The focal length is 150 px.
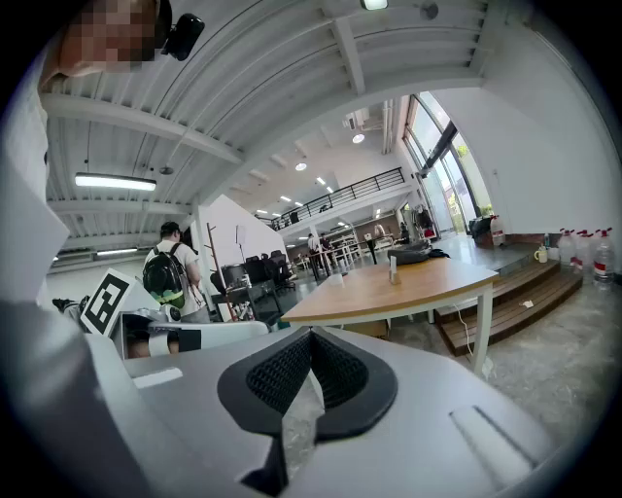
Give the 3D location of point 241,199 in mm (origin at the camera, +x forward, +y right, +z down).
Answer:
(6651, -3453, -2627)

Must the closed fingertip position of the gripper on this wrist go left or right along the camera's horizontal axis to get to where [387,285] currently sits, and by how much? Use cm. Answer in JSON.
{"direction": "right", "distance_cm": 41.4}

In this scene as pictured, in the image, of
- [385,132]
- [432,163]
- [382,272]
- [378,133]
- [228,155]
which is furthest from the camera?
[378,133]

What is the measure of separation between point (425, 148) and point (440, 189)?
4.693ft

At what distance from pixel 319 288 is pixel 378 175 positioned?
252.27 inches

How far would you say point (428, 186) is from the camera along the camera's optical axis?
3.893 meters

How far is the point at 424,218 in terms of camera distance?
4.127 m

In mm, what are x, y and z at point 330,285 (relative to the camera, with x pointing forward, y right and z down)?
(1114, 152, 252)

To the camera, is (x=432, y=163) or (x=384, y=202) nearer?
(x=432, y=163)

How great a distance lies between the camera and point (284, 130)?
158.4 centimetres

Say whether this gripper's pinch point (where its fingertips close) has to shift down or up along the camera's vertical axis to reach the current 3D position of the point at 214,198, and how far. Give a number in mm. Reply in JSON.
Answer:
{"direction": "up", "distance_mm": 1121}

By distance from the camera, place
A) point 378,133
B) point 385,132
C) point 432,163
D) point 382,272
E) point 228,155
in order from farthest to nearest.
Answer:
point 378,133, point 385,132, point 432,163, point 228,155, point 382,272

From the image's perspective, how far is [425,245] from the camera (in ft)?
3.579

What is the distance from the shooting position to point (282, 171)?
6.272 m

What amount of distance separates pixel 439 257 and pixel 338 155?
6.660 meters

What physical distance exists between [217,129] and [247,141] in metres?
0.474

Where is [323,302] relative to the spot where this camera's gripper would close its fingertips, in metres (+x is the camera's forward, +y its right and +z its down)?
(0.694, 0.074, 0.223)

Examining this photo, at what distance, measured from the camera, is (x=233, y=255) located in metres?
3.493

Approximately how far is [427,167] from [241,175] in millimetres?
5275

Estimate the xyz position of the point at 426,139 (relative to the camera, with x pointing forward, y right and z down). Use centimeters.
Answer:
(311.0, 348.7, -344.3)

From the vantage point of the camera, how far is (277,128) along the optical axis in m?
1.612

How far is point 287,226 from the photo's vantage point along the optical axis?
21.178 feet

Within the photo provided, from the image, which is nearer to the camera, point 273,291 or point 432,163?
point 273,291

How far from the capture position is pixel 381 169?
18.197 ft

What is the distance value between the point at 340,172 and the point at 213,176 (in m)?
5.418

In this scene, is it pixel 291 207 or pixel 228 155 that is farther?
pixel 291 207

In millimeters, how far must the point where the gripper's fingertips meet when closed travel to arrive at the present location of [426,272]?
869
